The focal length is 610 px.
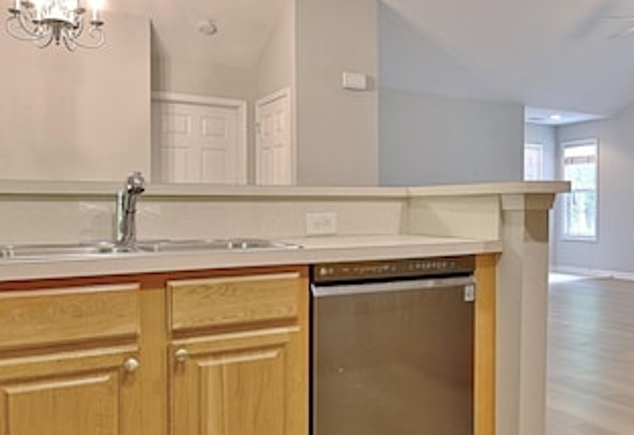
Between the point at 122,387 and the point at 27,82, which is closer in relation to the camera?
the point at 122,387

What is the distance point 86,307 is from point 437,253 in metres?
1.03

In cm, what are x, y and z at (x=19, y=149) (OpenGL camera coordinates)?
(-220, 52, -521)

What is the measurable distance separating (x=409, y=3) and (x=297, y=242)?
3807 mm

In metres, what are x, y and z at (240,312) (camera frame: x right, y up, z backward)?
(-0.20, -0.27, -1.81)

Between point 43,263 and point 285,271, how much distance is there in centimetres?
60

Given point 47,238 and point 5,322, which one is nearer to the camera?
point 5,322

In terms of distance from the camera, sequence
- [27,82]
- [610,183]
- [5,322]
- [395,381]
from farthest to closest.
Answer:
[610,183]
[27,82]
[395,381]
[5,322]

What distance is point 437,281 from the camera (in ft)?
6.67

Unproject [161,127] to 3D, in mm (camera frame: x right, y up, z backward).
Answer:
(-1340, 818, -5895)

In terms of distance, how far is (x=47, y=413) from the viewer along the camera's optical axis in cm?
165

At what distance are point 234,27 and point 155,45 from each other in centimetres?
72

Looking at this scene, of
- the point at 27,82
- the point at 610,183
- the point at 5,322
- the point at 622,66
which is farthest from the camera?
the point at 610,183

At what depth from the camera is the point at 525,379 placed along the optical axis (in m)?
2.04

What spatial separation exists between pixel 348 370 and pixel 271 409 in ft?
0.84

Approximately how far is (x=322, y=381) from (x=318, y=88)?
11.7 feet

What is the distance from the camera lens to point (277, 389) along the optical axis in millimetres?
1848

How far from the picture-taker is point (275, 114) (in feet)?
18.0

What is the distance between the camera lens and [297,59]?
5072 mm

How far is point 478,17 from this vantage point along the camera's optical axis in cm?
566

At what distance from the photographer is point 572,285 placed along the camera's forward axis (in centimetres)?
729

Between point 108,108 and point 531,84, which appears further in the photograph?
point 531,84

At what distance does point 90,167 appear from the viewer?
5417 millimetres
